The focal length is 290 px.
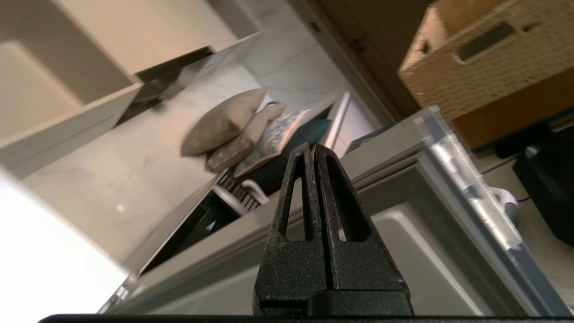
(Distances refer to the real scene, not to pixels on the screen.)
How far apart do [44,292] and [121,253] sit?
3.301 ft

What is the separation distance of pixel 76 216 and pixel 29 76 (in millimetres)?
670

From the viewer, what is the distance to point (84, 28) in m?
1.187

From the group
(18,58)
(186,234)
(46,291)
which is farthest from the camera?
(18,58)

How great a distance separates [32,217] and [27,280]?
99mm

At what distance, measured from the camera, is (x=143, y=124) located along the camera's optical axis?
66.23 inches

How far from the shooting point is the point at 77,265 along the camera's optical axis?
1.575 ft

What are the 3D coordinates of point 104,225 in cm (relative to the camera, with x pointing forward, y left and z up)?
(133.0, 83.0, -29.4)

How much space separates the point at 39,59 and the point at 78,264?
4.382 ft

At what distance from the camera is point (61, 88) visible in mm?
1389

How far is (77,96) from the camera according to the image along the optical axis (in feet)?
4.604

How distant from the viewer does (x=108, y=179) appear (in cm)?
142.1

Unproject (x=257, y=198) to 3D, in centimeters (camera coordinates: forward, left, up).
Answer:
(124.0, 12.4, -15.6)

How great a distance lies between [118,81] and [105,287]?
1.058m

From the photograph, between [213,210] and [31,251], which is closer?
[31,251]

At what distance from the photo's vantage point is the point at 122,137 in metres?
1.559

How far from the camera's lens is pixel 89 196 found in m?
1.334

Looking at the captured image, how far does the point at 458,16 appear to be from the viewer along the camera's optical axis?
0.754 m

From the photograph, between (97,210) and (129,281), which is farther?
(97,210)

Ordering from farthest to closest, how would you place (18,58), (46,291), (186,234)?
1. (18,58)
2. (186,234)
3. (46,291)

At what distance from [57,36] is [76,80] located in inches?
7.46

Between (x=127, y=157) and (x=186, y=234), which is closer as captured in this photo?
(x=186, y=234)

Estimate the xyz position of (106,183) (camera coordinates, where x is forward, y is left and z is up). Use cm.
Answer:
(140.9, 87.2, -10.5)
